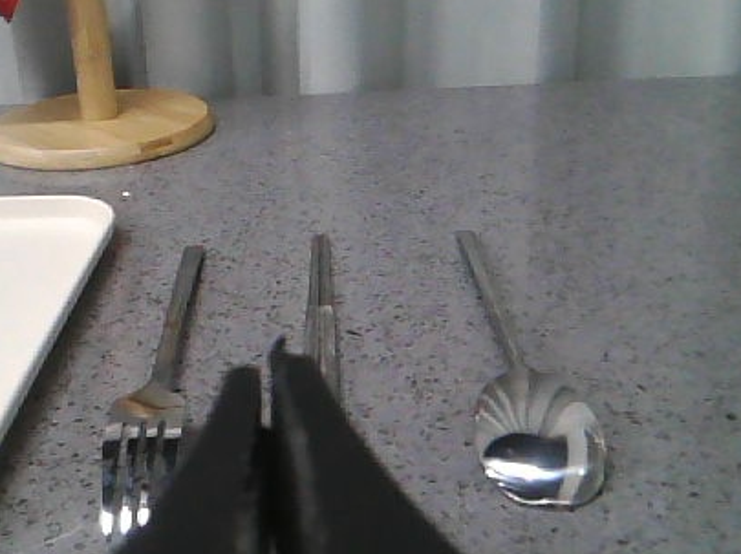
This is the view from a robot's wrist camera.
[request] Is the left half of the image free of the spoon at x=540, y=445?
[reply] yes
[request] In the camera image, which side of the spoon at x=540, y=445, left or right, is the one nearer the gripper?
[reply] left
